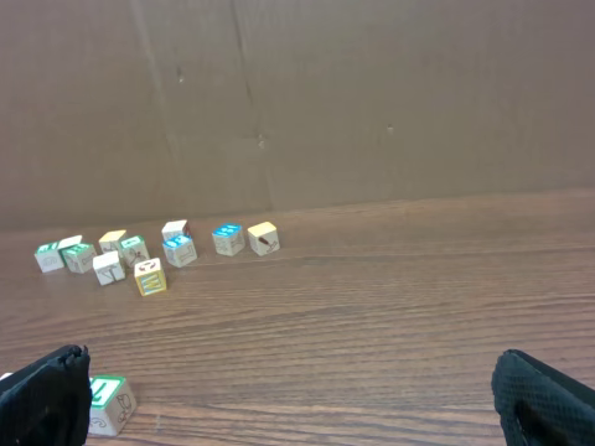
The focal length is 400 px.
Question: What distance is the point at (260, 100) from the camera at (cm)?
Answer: approx. 59.2 centimeters

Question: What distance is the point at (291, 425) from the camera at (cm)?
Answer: approx. 29.1 centimeters

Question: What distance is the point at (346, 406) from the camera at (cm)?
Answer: approx. 29.8 centimeters

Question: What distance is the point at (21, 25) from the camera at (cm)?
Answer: approx. 60.5 centimeters

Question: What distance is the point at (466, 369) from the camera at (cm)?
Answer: approx. 31.1 centimeters

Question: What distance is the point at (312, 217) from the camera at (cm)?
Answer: approx. 61.0 centimeters

